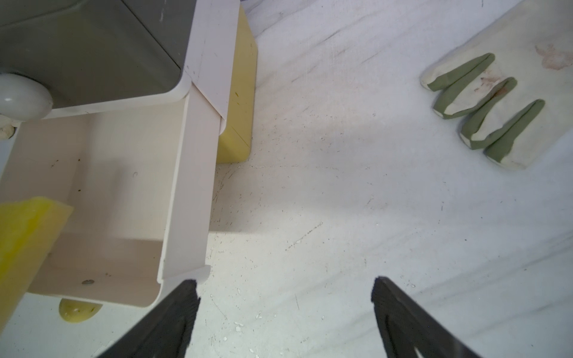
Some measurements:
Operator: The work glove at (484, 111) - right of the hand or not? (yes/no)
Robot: Yes.
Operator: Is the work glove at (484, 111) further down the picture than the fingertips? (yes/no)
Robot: No.
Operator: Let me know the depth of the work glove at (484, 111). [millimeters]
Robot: Somewhere near 227 mm.
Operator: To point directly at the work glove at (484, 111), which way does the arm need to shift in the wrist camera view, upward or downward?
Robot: Go up.
